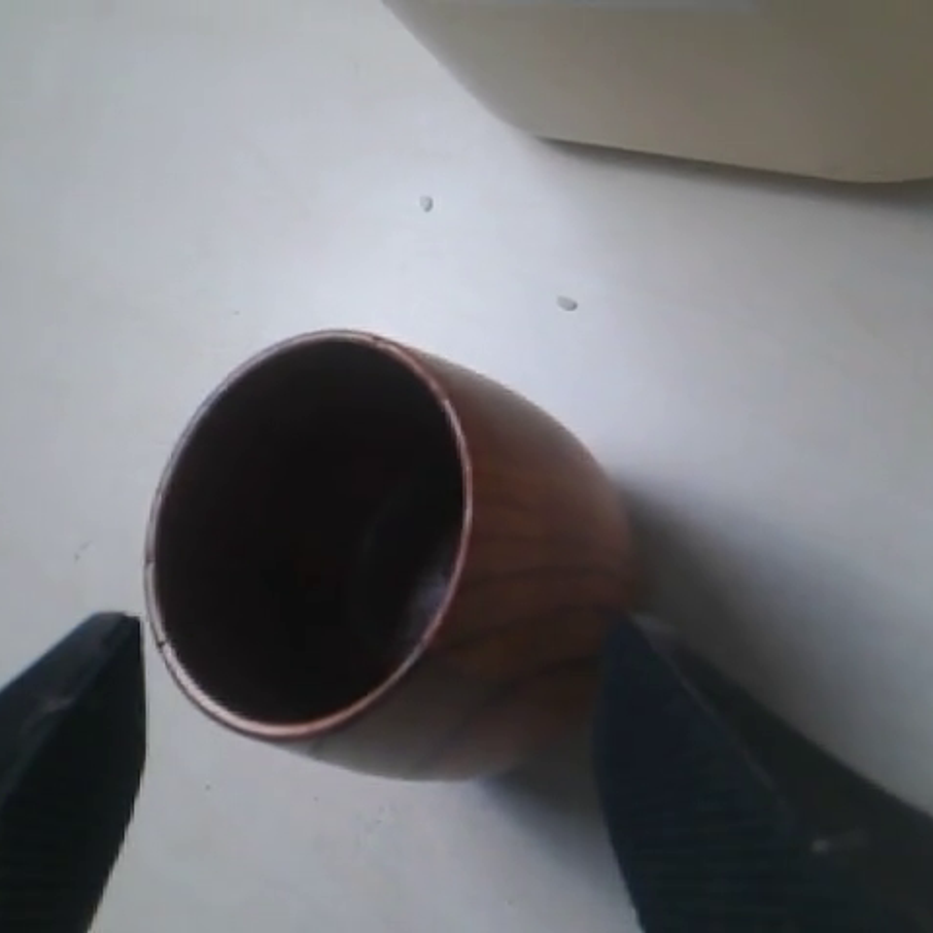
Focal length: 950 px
What distance is the wooden cup from the robot's fingertips?
Answer:
95 mm.
